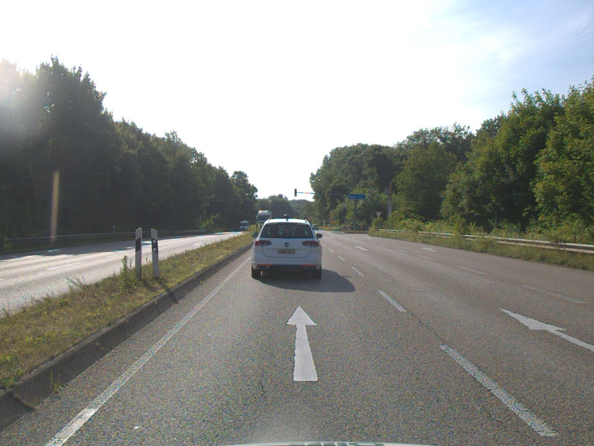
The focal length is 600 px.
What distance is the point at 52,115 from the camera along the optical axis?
48.0m

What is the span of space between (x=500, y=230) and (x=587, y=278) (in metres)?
13.3

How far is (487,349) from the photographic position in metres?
7.15

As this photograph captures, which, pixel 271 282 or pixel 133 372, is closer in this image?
pixel 133 372

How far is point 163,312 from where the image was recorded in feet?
31.5

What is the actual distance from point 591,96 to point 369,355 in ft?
78.8

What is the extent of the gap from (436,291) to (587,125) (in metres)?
17.3

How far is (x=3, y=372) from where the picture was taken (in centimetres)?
514

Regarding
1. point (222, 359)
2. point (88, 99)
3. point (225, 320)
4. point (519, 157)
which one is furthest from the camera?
point (88, 99)

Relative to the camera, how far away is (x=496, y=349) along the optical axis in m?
7.12

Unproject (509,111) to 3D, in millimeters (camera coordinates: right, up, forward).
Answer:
(12645, 6329, 35559)

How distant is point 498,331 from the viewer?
8.15m

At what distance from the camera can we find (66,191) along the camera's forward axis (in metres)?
51.5

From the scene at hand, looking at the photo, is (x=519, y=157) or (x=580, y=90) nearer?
(x=580, y=90)

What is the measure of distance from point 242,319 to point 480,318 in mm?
3709

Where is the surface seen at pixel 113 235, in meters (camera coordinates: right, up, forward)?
(-15.98, -1.06, 52.38)

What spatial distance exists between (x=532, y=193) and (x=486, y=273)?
16831mm

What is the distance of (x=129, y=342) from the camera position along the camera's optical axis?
7411mm

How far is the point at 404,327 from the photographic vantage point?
8.45 m

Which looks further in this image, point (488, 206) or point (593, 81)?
point (488, 206)

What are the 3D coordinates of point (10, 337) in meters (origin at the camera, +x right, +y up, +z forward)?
(-3.18, -1.21, 6.70)

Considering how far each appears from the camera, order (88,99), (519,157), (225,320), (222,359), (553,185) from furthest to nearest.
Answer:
(88,99), (519,157), (553,185), (225,320), (222,359)

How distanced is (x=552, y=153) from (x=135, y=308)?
2479 centimetres
